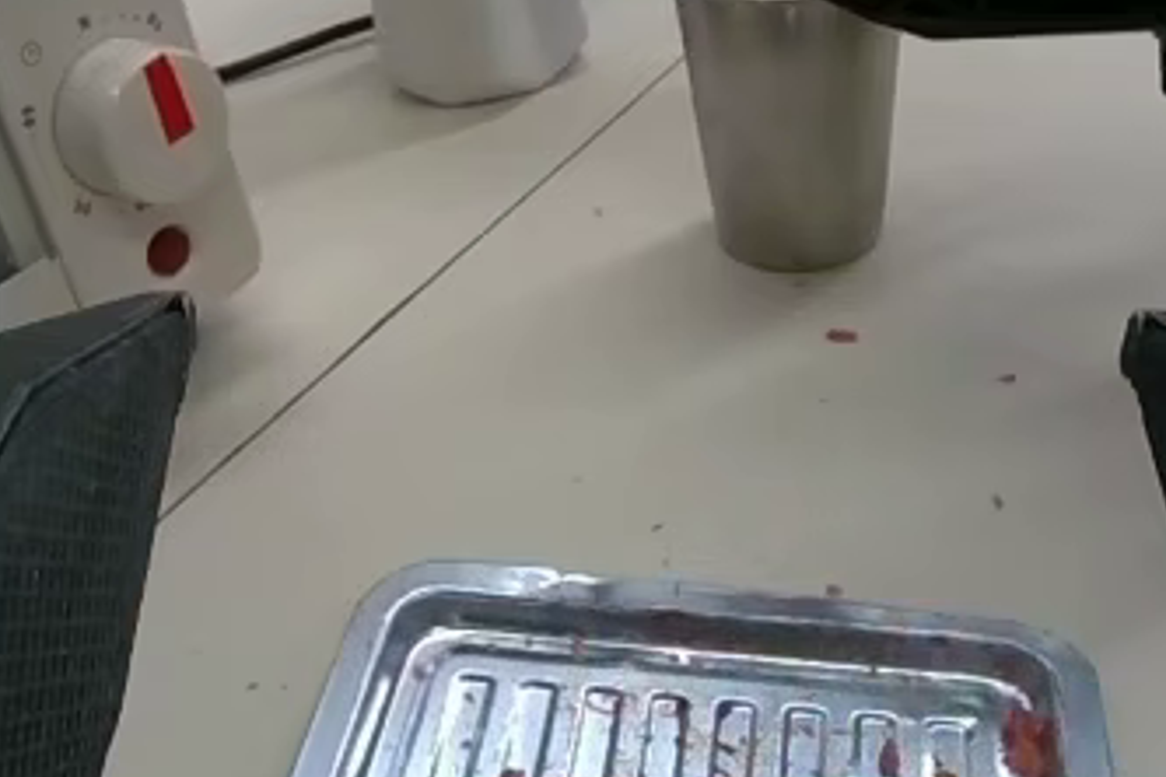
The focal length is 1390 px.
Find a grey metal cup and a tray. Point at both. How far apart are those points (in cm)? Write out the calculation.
Grey metal cup: at (789, 71), depth ≈ 35.1 cm
Tray: at (523, 726), depth ≈ 26.3 cm
Offset in the image plane ≈ 15.2 cm
Depth offset = 35.1 − 26.3 = 8.8 cm
Distance = √(offset in the image plane² + depth offset²) = √(15.2² + 8.8²) = 17.6 cm
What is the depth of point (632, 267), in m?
0.402
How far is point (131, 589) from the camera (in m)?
0.088
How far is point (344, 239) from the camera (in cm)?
43.7
